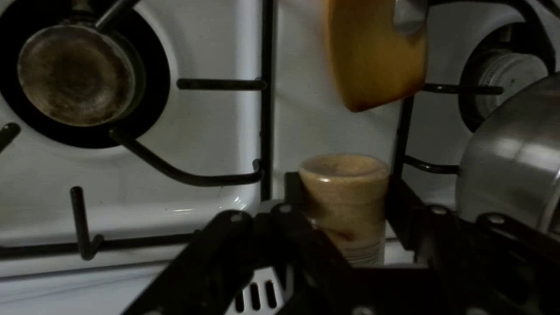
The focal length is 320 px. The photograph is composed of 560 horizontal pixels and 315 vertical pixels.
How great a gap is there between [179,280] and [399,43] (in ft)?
0.64

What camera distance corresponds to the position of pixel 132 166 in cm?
22.9

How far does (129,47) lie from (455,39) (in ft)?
0.80

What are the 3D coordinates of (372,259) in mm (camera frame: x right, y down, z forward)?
(42, 47, 150)

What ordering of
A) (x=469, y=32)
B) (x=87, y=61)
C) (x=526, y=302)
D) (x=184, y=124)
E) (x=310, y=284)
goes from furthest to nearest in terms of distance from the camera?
(x=469, y=32) > (x=184, y=124) > (x=87, y=61) > (x=526, y=302) > (x=310, y=284)

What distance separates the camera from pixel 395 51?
0.21 m

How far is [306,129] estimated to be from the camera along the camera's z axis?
227 millimetres

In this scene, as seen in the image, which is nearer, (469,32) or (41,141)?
(41,141)

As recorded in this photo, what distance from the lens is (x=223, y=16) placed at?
0.696 feet

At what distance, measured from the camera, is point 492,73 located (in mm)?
267

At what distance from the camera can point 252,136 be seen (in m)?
0.23

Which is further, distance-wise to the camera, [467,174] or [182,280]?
[467,174]

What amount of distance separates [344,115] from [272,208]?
0.12 m

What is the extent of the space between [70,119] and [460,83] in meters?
0.29

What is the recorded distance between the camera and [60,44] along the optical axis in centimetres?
18.5

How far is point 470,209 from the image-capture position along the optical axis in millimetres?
195

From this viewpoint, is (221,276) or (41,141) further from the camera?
(41,141)

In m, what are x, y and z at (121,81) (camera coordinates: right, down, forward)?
(-0.099, -0.047, 0.197)

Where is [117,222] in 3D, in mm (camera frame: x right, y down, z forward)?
(-120, 46, 232)

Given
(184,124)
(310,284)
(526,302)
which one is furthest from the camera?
(184,124)

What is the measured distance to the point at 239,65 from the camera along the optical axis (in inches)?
8.75

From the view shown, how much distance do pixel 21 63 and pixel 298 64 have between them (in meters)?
0.16

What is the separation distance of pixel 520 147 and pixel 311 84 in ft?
0.41
